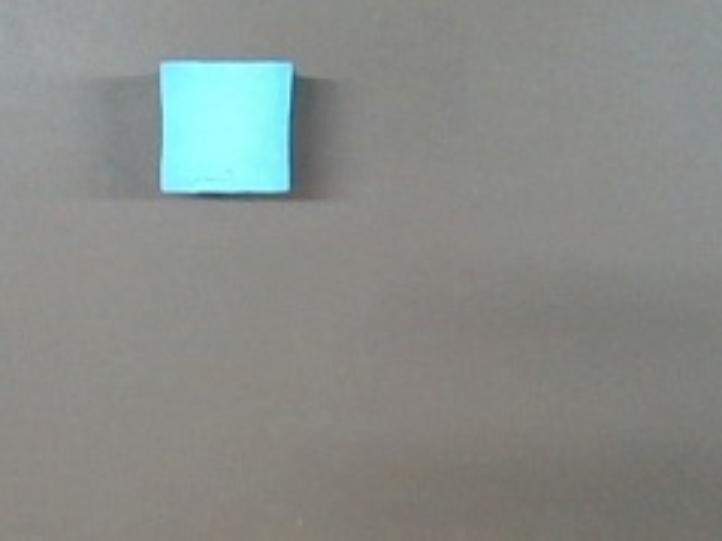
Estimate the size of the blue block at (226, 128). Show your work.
Actual span ≈ 5.9 cm
Endpoints: (226, 61), (226, 191)
Span in pixels = 191 − 61 = 130 px
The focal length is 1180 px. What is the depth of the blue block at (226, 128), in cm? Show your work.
Distance from the camera = focal length × actual span / span in pixels = 1180 × 5.9 / 130 = 53.6 cm
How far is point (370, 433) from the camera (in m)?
0.620
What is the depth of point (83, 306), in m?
0.613
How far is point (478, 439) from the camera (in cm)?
61.9
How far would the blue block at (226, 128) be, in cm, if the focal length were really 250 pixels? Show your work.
Distance from the camera = focal length × actual span / span in pixels = 250 × 5.9 / 130 = 11.3 cm
